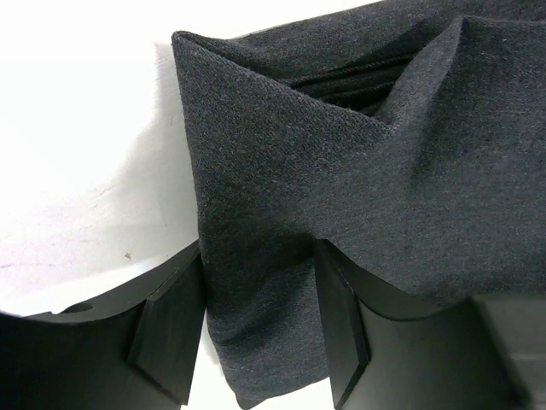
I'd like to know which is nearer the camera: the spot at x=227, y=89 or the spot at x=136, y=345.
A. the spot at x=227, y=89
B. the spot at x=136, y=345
B
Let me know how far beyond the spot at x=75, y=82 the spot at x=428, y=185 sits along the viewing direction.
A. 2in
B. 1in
A
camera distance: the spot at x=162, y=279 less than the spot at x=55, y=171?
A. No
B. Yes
B
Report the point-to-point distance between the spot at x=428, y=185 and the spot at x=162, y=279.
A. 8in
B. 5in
B
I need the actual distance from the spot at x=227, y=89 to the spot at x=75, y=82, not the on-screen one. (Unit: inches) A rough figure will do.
2in.
